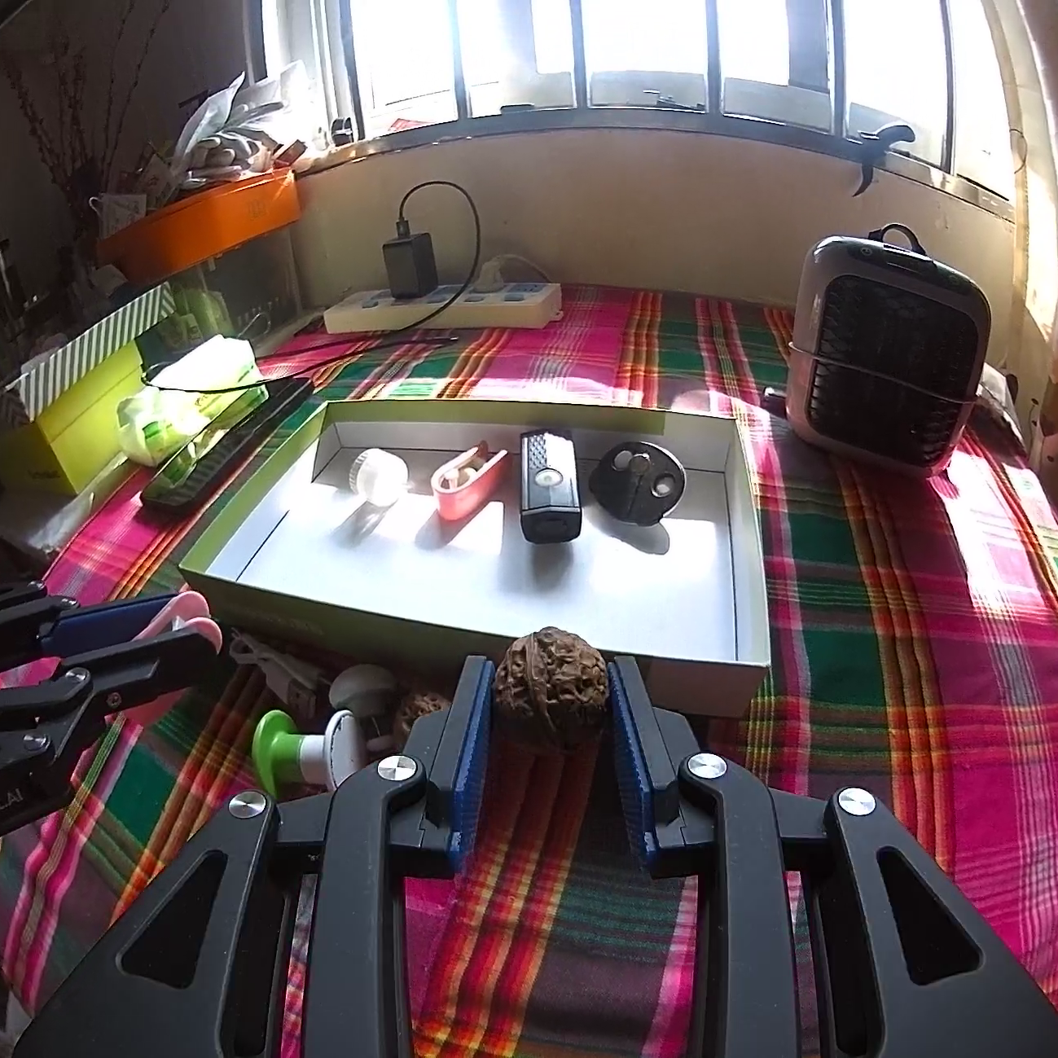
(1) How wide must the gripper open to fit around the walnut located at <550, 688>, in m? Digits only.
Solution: 0.026
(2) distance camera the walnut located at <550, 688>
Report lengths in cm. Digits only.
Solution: 10.6
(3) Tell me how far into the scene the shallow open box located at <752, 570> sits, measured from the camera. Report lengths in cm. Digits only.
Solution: 17.8
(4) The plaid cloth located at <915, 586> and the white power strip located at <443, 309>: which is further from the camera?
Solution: white power strip
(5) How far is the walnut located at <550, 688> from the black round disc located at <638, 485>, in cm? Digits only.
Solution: 14.7
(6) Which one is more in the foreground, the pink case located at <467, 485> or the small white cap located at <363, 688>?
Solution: small white cap
